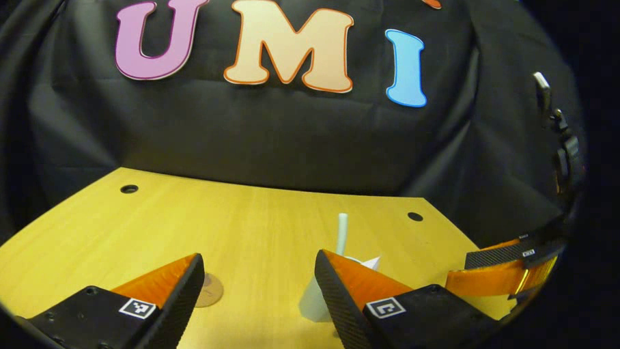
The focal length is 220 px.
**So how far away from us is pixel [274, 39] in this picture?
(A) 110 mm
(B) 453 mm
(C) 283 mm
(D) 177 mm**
B

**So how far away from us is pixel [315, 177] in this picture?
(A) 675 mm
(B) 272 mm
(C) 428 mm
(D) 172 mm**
A

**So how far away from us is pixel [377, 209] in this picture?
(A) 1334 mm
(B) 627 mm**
B

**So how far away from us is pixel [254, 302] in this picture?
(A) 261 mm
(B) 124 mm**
A

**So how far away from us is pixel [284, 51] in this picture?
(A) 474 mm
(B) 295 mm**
A

